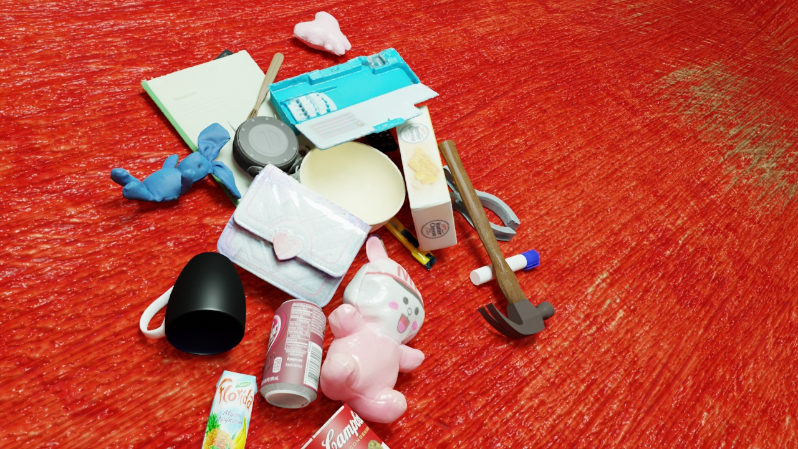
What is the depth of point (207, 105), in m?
0.849
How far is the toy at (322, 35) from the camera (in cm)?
103.5
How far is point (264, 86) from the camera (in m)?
0.880
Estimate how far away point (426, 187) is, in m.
0.839
